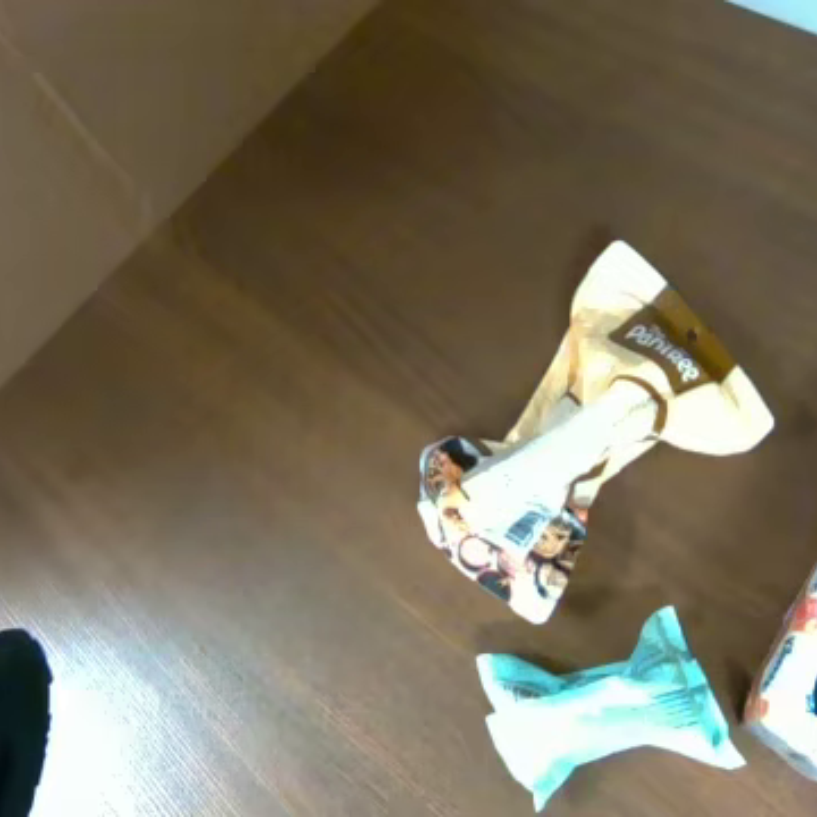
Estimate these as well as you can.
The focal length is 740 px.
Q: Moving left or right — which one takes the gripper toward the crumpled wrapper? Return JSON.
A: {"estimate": "right"}
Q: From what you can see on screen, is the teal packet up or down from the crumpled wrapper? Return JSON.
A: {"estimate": "down"}
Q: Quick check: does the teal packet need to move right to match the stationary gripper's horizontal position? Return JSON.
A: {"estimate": false}
